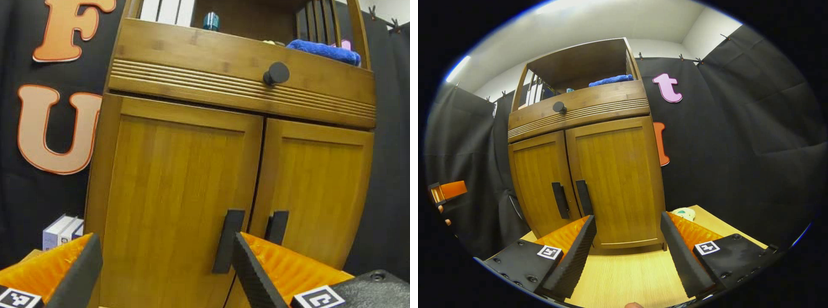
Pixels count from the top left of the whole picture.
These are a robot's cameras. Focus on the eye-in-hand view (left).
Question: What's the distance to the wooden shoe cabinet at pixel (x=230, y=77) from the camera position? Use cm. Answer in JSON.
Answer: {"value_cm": 44.0}

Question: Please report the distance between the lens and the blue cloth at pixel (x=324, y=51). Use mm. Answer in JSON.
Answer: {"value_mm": 506}

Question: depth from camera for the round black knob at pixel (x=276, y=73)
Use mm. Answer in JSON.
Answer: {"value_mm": 418}

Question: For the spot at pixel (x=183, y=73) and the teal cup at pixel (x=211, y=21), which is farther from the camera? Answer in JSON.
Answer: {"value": "teal cup at pixel (x=211, y=21)"}

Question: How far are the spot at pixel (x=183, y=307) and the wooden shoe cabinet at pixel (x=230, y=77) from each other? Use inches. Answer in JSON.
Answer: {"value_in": 20.3}

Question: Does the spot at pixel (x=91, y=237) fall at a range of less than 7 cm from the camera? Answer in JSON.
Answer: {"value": false}

